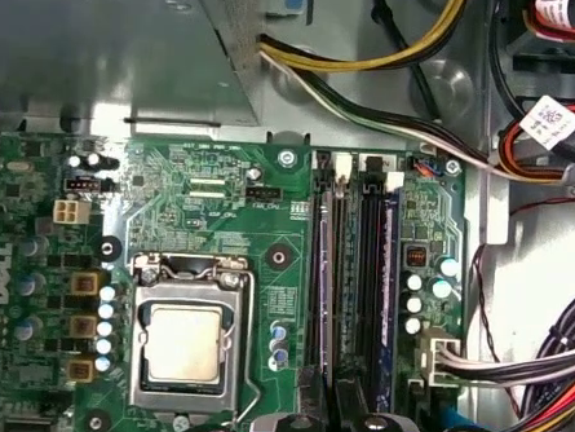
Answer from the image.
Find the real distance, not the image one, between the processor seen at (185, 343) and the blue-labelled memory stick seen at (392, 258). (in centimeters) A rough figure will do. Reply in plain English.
The actual distance between the processor seen at (185, 343) and the blue-labelled memory stick seen at (392, 258) is close to 9 centimeters.
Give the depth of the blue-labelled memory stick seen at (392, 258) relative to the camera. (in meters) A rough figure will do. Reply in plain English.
The camera is separated from the blue-labelled memory stick seen at (392, 258) by 0.20 meters.
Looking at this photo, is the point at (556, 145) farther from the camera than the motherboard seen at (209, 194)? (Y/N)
N
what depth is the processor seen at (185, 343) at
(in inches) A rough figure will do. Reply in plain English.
The estimated depth of the processor seen at (185, 343) from the camera is 9 inches.
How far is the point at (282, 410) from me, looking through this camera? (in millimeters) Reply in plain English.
In this image, the depth of the point at (282, 410) is roughly 223 millimeters.
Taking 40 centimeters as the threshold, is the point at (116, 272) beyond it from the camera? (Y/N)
N
